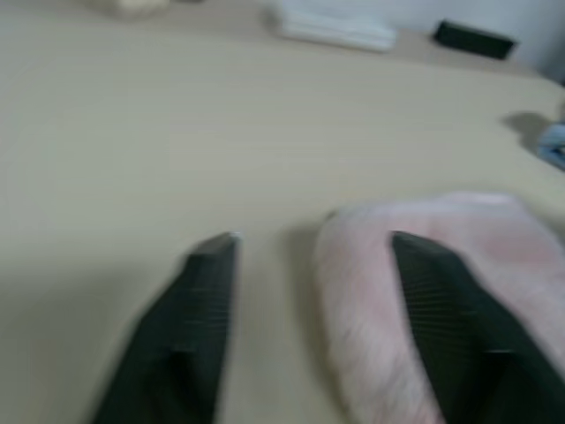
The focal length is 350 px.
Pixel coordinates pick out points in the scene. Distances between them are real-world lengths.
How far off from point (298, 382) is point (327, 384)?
0.49 inches

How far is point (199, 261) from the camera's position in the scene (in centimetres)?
7.8

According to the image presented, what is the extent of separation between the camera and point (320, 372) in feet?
0.47

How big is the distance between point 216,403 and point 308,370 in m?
0.08

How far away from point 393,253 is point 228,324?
56 millimetres

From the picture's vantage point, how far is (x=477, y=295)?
0.07 m

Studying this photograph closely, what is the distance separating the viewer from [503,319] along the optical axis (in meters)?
0.07

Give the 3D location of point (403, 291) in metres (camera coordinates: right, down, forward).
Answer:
(0.034, 0.022, 0.099)

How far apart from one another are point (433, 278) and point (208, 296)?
4.9 cm

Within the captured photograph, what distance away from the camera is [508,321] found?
0.212 feet

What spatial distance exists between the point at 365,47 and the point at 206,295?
0.54m

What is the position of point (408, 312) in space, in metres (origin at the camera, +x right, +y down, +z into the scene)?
(0.033, 0.026, 0.091)

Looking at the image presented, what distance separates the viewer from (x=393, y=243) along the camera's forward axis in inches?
4.18

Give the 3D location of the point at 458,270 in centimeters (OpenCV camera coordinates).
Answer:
(3.8, 1.3, 7.5)

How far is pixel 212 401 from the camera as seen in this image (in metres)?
0.07

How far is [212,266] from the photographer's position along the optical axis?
77mm

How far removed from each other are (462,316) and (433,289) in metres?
0.01

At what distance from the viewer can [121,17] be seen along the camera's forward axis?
416mm
